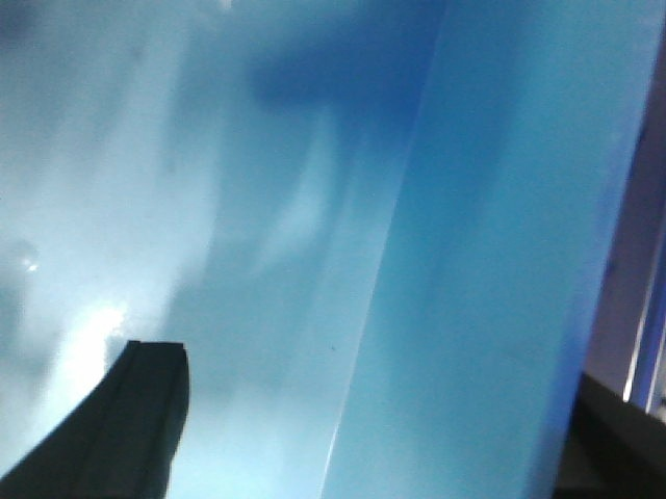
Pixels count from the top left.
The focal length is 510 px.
[request] How far from the camera would you say the point seen at (467, 312) is?
[reply] About 100 millimeters
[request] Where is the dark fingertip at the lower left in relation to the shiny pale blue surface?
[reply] It is in front of the shiny pale blue surface, covering part of it from view.
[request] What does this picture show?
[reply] It is a blurry close-up of a smooth, shiny light blue surface with a curved blue edge on the right, and dark gripper tips at the bottom of the view.
[request] Report the depth value at point (332, 56).
[reply] About 156 millimeters
[request] How much is the distance from point (416, 51) to the point seen at (467, 312)?
[reply] About 95 millimeters
